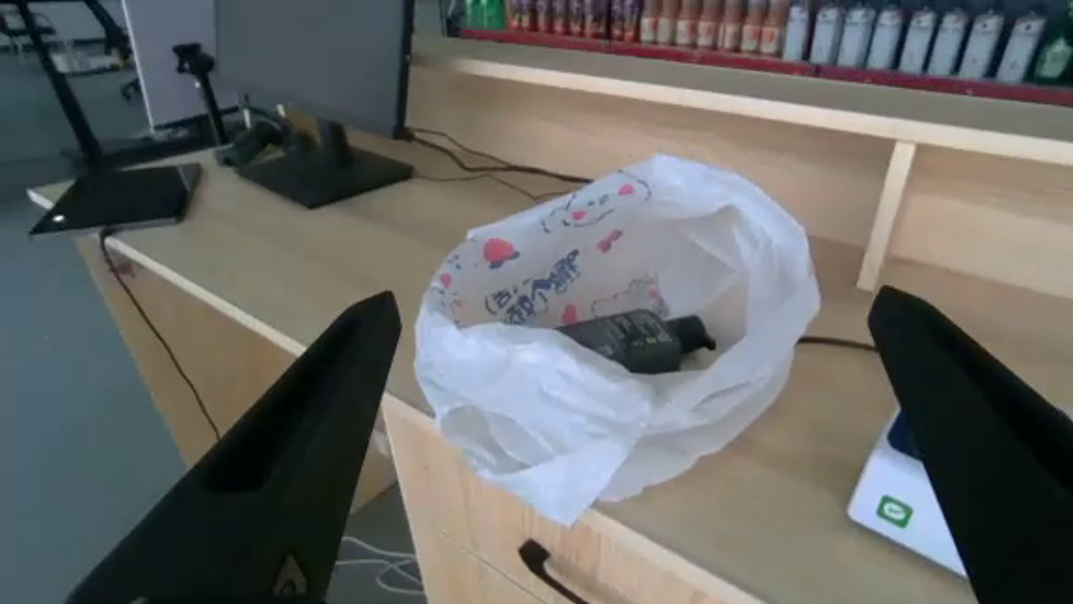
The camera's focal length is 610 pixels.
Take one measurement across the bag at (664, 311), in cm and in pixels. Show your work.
Physical span ≈ 27.8 cm
Edges: (437, 415), (807, 247)
Apparent span = sqrt((807 - 437)^2 + (415 - 247)^2) = 406 px
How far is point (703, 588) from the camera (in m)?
0.34
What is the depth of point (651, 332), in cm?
46.8
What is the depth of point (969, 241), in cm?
59.7
